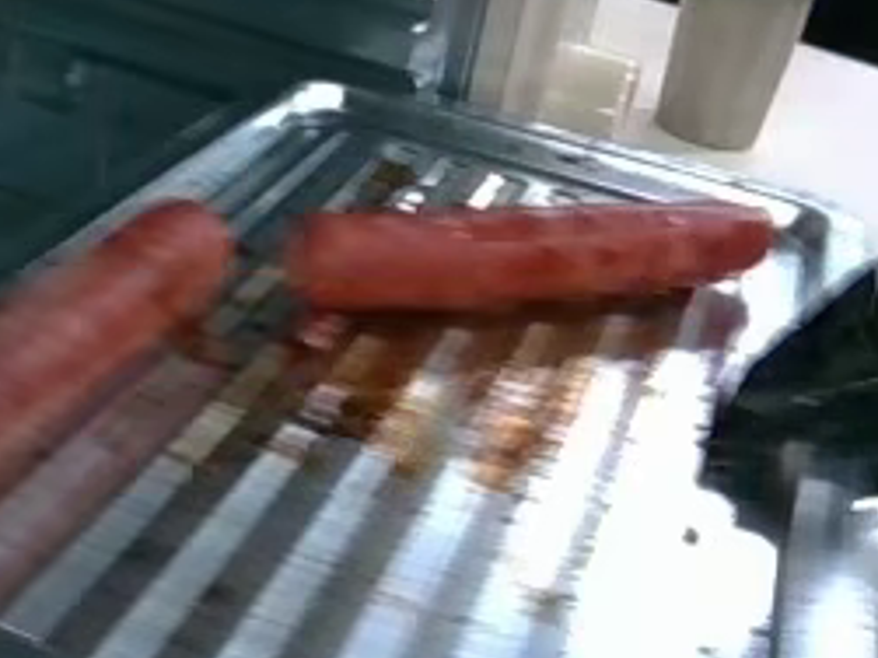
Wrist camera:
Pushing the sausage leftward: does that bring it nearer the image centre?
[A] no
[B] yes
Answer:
[B]
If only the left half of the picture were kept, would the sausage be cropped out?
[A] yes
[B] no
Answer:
[A]
